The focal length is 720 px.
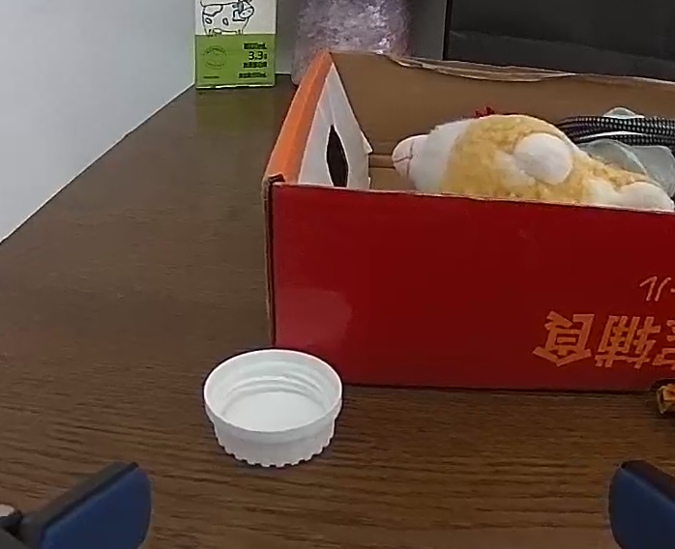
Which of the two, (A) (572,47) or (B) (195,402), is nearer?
(B) (195,402)

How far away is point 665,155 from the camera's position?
13.75 inches

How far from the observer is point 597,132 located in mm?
347

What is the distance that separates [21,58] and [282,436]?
712 mm

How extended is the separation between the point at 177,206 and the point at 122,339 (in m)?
0.134

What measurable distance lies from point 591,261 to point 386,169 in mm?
241

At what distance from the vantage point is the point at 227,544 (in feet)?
0.603

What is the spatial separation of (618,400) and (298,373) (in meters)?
0.114

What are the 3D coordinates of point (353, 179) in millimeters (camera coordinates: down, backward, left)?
(-48, -362, -8)

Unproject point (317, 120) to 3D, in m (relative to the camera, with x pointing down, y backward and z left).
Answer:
(-0.068, -0.312, 0.009)

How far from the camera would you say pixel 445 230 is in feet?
0.701

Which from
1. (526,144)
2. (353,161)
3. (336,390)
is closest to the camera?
(336,390)

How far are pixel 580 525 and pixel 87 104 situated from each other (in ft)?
2.380

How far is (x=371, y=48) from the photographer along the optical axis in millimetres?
597

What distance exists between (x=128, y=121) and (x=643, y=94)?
55.8 cm

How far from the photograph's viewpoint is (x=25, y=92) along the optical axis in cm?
77.0

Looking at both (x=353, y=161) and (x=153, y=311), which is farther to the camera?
(x=353, y=161)

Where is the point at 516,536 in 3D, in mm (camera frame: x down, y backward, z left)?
(73, -187, -49)

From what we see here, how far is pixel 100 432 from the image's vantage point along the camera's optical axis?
0.223m

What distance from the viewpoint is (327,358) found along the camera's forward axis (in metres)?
0.242

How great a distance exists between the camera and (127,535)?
4.90 inches

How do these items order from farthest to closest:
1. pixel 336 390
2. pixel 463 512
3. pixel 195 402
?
1. pixel 195 402
2. pixel 336 390
3. pixel 463 512

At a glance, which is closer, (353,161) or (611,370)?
(611,370)
